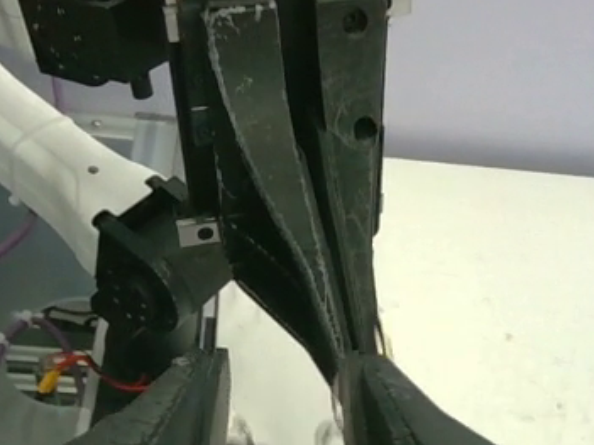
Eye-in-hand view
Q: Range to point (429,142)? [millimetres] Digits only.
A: 783
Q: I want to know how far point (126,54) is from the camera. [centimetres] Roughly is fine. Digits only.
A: 33
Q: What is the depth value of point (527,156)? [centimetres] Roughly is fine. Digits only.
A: 80
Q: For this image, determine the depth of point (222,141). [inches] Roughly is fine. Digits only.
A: 9
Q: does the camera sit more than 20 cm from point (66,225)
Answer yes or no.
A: yes
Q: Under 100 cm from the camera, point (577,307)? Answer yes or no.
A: yes
